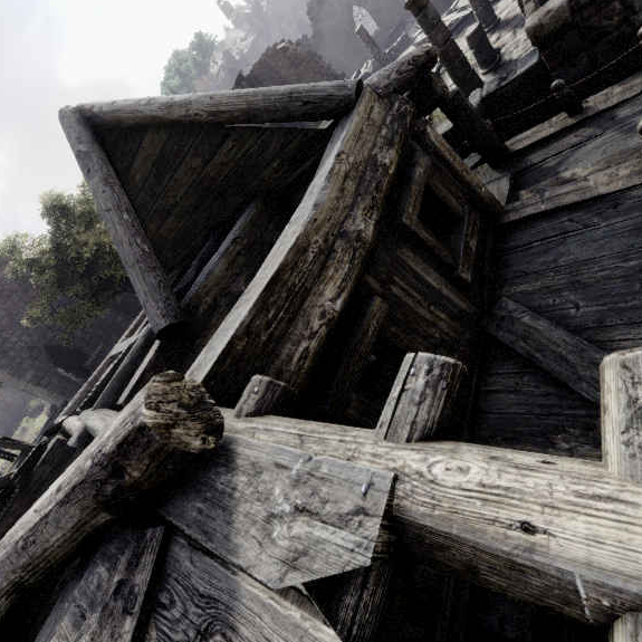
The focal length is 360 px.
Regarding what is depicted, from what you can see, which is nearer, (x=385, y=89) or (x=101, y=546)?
(x=101, y=546)

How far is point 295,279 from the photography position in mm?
3179

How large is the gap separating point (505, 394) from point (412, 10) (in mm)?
10378

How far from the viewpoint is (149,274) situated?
4867 millimetres

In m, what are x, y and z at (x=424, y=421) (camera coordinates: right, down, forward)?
(0.41, 0.40, 1.43)

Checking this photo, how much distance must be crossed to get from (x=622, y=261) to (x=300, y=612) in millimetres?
4909

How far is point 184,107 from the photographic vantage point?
5285mm

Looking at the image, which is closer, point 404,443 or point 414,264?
point 404,443

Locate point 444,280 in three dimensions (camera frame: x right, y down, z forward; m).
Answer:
(1.59, -0.52, 4.62)

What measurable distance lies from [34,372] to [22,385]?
2.73m

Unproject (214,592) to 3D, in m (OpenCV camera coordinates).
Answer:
(-0.42, 1.07, 1.40)

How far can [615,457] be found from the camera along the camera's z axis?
101 cm

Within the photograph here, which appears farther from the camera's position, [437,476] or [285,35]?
[285,35]

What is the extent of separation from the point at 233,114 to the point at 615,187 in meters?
5.27

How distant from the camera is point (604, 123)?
5792 millimetres

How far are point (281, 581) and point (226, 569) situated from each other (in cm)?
32

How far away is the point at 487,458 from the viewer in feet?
3.88

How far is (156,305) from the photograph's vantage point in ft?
15.4

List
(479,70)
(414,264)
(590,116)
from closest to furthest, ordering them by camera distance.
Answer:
(414,264) → (590,116) → (479,70)

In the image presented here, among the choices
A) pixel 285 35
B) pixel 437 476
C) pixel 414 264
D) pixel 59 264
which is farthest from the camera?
pixel 285 35

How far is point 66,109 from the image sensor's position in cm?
606

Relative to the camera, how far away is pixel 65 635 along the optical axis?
1.76 meters

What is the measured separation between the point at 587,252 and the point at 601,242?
0.60 ft
